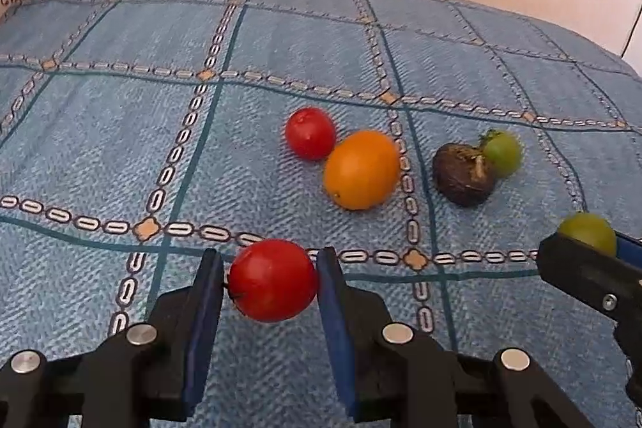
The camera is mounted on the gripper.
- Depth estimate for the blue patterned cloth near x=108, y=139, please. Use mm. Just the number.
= 208
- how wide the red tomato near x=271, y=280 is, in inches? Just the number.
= 1.0
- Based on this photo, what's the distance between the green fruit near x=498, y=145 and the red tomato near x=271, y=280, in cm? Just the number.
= 17.1
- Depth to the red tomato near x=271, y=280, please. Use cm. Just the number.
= 11.1
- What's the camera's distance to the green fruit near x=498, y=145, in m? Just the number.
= 0.205
